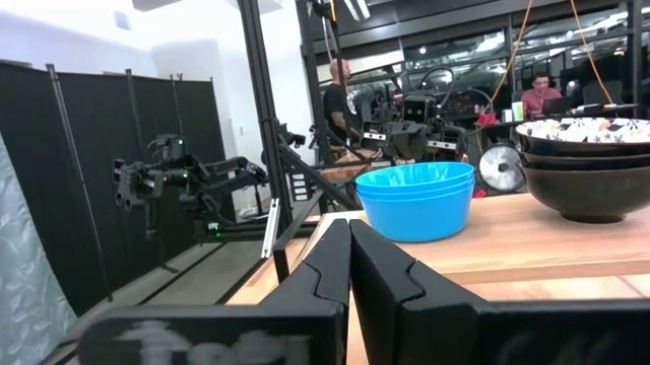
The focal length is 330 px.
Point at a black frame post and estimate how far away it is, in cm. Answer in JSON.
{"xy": [271, 146], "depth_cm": 78.1}
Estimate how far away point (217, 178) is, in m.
0.94
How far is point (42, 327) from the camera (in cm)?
197.6
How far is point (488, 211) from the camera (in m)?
0.38
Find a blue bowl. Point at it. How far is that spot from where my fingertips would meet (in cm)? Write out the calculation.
Where the fingertips would meet: at (355, 238), depth: about 10.9 cm
Blue bowl: at (425, 219), depth: about 30.3 cm
Forward = object depth - fingertip depth = 30.3 - 10.9 = 19.4 cm
Right of the fingertips: about 8.3 cm
Down from the fingertips: about 1.6 cm
Straight-line distance = sqrt(forward^2 + right^2 + down^2) = sqrt(19.4^2 + 8.3^2 + 1.6^2) = 21.2 cm
